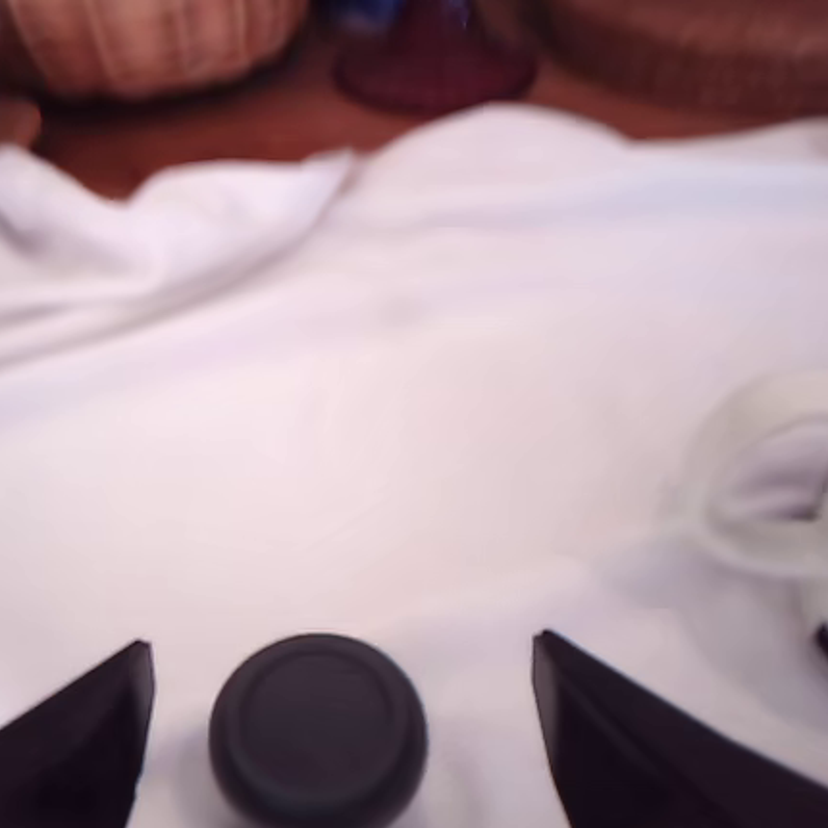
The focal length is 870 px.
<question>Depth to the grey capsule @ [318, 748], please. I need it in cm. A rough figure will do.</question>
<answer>14cm.</answer>
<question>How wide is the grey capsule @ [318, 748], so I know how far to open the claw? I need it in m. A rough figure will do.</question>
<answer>0.04m.</answer>
